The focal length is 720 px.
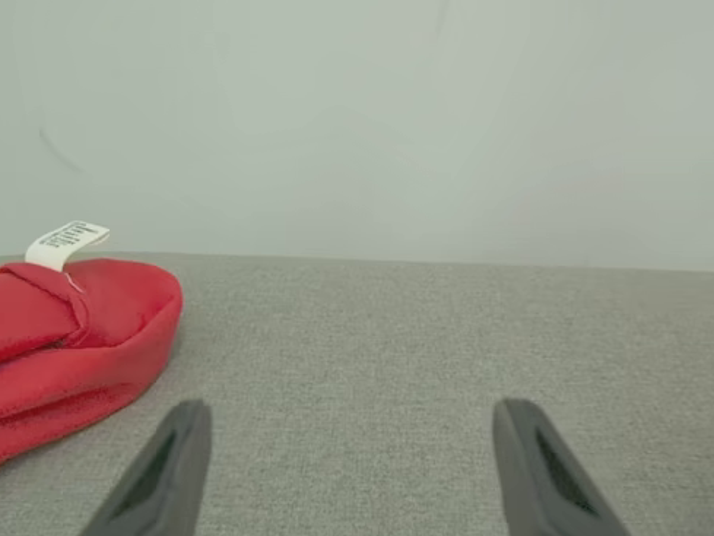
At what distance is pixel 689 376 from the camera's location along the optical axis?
0.313 metres

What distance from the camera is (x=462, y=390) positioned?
0.975ft

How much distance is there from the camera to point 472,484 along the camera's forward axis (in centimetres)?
24.7

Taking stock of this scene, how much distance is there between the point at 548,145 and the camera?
0.575 meters

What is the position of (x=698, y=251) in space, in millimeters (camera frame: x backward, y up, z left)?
(-606, 13, -285)

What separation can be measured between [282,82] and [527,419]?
1.630 feet

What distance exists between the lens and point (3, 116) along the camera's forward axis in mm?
577

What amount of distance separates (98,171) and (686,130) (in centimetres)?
46.7

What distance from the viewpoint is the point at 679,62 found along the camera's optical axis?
0.547m

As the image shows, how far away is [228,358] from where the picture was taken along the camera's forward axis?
0.322 meters

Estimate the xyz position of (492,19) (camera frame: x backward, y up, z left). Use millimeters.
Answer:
(-540, 178, -98)

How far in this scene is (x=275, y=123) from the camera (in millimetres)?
573

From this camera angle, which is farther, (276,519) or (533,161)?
(533,161)

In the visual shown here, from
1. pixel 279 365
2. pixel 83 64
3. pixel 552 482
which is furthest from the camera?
pixel 83 64

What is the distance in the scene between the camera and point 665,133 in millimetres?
568

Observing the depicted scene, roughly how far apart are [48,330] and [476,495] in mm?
173

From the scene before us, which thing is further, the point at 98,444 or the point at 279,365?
the point at 279,365

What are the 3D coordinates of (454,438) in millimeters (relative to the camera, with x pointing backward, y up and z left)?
(-268, -65, -37)

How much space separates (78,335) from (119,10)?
353 millimetres

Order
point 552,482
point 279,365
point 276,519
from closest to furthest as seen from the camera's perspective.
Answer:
point 552,482, point 276,519, point 279,365

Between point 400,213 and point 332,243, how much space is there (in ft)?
0.206

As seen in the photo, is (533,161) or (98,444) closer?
(98,444)

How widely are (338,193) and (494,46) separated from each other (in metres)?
0.162
